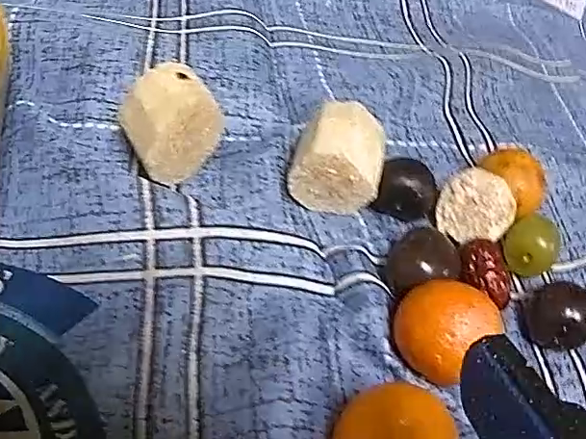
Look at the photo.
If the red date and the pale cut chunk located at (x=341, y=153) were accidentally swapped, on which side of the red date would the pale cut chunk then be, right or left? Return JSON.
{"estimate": "right"}
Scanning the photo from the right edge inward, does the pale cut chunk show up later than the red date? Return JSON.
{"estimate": "yes"}
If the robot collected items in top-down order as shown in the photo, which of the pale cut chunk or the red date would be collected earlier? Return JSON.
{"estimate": "the pale cut chunk"}
